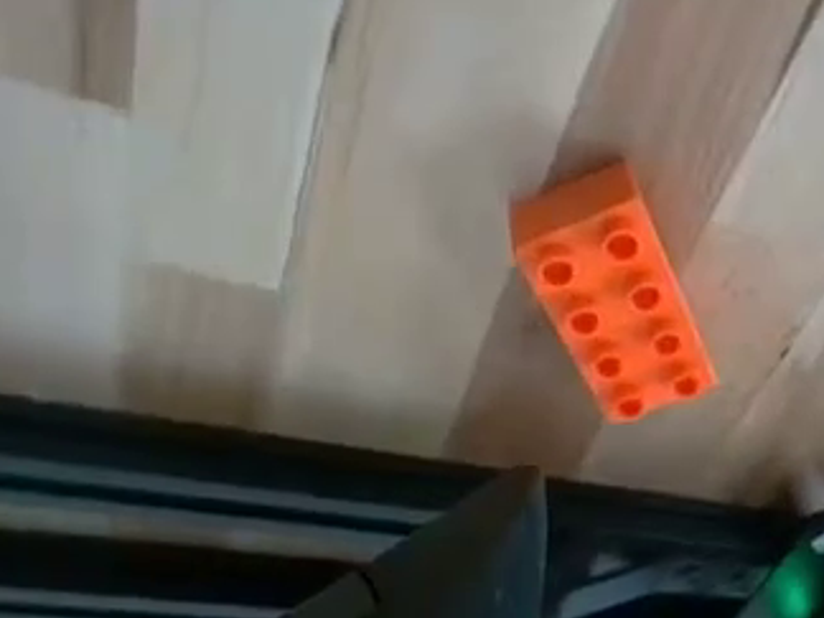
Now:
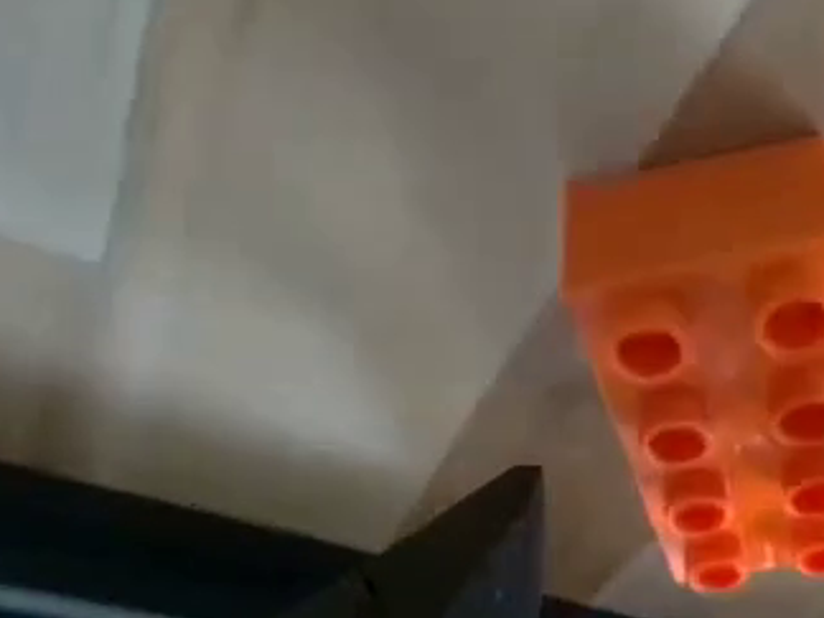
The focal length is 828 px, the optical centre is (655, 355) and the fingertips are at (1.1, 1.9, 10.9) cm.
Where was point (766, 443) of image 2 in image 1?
[630, 315]
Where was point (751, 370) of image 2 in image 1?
[608, 274]
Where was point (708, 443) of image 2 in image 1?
[600, 319]
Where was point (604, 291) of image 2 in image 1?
[531, 247]
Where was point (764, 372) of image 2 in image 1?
[615, 275]
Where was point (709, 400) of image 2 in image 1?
[594, 295]
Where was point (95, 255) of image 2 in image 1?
[275, 285]
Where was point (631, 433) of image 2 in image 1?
[561, 321]
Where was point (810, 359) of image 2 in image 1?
[634, 264]
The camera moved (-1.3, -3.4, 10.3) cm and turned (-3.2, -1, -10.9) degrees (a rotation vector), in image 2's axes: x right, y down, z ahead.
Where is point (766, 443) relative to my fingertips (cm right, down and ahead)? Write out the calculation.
Same point in image 1: (630, 315)
Lens distortion: small
Without the rotation = (630, 315) rotated by (3.2, 1, 10.9) degrees = (657, 266)
Shift in y = 266 - 443 = -177 px
Pixels from centre = 266 - 355 = -89 px
Depth = (focal length * move down - pixels from centre * move ahead) / shift = (828 * (-3.4) - (-89) * 10.3) / (-177) = (-2815.2 - (-916.7)) / (-177) = -1898.5 / (-177) = 10.7 cm
Right of the camera = (x - centre x) * depth / focal length = (766 - 655) * 10.7 / 828 = 1.4 cm
Down from the camera = (y - centre y) * depth / focal length = (443 - 355) * 10.7 / 828 = 1.1 cm
From the fingertips = (right, down, depth) - fingertips = (1.4, 1.1, 10.7) - (1.1, 1.9, 10.9) = (0.3, -0.8, -0.2) cm
Is that point where the fingertips would close? yes
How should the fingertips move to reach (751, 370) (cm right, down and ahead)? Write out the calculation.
Same point in image 1: (608, 274)
Lens distortion: small
Without the rotation = (608, 274) rotated by (3.2, 1, 10.9) degrees = (643, 221)
Shift in y = 221 - 370 = -149 px
Pixels from centre = 221 - 355 = -134 px
Depth = (focal length * move down - pixels from centre * move ahead) / shift = (828 * (-3.4) - (-134) * 10.3) / (-149) = (-2815.2 - (-1380.2)) / (-149) = -1435 / (-149) = 9.6 cm
Right of the camera = (x - centre x) * depth / focal length = (751 - 655) * 9.6 / 828 = 1.1 cm
Down from the camera = (y - centre y) * depth / focal length = (370 - 355) * 9.6 / 828 = 0.2 cm
From the fingertips = (right, down, depth) - fingertips = (1.1, 0.2, 9.6) - (1.1, 1.9, 10.9) = (0.0, -1.7, -1.3) cm
Is that point where the fingertips would close? no
